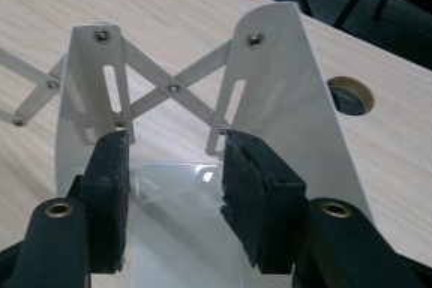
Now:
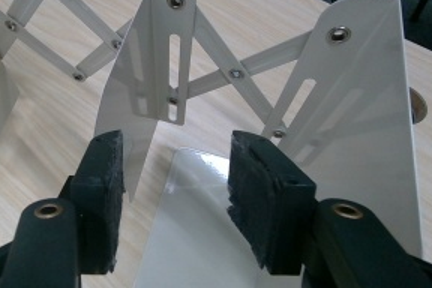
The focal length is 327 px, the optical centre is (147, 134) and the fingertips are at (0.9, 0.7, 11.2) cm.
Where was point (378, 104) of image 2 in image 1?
[301, 87]
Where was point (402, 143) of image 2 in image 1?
[326, 114]
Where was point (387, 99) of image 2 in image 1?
[307, 81]
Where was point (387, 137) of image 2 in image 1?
[313, 112]
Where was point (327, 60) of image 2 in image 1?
[251, 61]
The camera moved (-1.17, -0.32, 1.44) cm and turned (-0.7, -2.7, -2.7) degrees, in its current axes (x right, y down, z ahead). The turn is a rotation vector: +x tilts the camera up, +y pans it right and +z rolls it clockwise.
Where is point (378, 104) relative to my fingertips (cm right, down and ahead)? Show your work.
In image 1: (301, 87)
Lens distortion: small
Corrected for the turn = (301, 87) rotated by (0.7, 2.7, 2.7) degrees = (323, 90)
Disparity in x = 323 - 378 = -55 px
Pixels from centre = 323 - 147 = 176 px
Depth = (focal length * move right - pixels from centre * move ahead) / disparity = (327 * (-1.17) - 176 * 1.44) / (-55) = (-382.59 - 253.44) / (-55) = -636.03 / (-55) = 11.6 cm
Right of the camera = (x - centre x) * depth / focal length = (378 - 147) * 11.6 / 327 = 8.2 cm
Down from the camera = (y - centre y) * depth / focal length = (104 - 134) * 11.6 / 327 = -1.1 cm
From the fingertips = (right, down, depth) - fingertips = (8.2, -1.1, 11.6) - (0.9, 0.7, 11.2) = (7.3, -1.8, 0.4) cm
Would closing now pinch that exact spot? no
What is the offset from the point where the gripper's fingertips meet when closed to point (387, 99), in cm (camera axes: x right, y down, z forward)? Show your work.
In image 1: (307, 81)
Lens distortion: small
Corrected for the turn = (307, 81) rotated by (0.7, 2.7, 2.7) degrees = (329, 84)
Disparity in x = 329 - 387 = -58 px
Pixels from centre = 329 - 147 = 182 px
Depth = (focal length * move right - pixels from centre * move ahead) / disparity = (327 * (-1.17) - 182 * 1.44) / (-58) = (-382.59 - 262.08) / (-58) = -644.67 / (-58) = 11.1 cm
Right of the camera = (x - centre x) * depth / focal length = (387 - 147) * 11.1 / 327 = 8.1 cm
Down from the camera = (y - centre y) * depth / focal length = (99 - 134) * 11.1 / 327 = -1.2 cm
From the fingertips = (right, down, depth) - fingertips = (8.1, -1.2, 11.1) - (0.9, 0.7, 11.2) = (7.2, -1.9, -0.1) cm
Would closing now pinch that exact spot? no
